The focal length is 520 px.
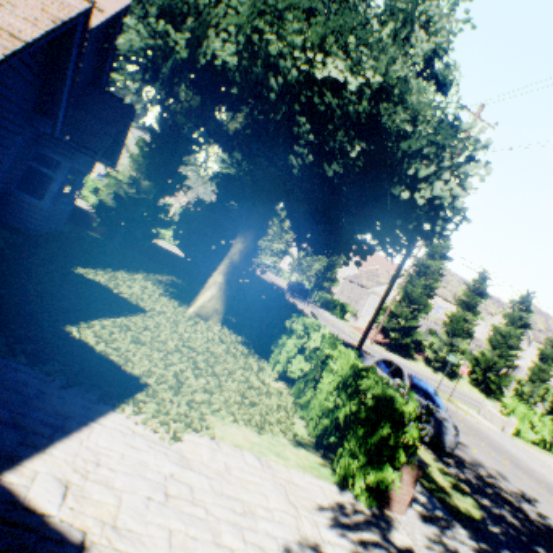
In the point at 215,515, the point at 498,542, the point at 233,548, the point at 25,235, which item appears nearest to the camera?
the point at 233,548

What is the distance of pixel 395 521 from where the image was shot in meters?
8.30

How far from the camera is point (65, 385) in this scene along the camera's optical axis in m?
7.41

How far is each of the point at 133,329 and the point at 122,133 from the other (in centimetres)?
1057

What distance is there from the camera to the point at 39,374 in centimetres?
751

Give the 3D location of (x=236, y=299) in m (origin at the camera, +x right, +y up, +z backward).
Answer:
(-1.70, -1.03, -24.73)

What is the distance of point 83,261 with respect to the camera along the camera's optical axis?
1690 centimetres

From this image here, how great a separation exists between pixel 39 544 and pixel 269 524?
2772 mm

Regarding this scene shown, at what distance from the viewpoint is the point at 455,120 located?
15378mm

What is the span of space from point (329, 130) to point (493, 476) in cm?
1158

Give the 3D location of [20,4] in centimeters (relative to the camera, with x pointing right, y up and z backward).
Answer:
(-383, 416, -822)

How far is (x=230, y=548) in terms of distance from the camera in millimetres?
5529

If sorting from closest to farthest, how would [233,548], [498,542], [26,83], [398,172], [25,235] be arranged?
1. [233,548]
2. [498,542]
3. [26,83]
4. [398,172]
5. [25,235]

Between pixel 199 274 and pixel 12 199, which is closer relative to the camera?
pixel 12 199

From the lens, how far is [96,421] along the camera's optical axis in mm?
6926

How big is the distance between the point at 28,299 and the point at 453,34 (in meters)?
16.6

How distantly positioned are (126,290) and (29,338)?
706 cm

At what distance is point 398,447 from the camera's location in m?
8.60

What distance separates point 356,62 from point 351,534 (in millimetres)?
9108

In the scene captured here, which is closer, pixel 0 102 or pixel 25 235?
pixel 0 102

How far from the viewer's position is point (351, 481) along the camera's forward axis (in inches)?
329

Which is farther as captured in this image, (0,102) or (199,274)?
(199,274)

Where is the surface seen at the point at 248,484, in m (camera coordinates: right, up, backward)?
(-0.33, -2.77, -7.17)
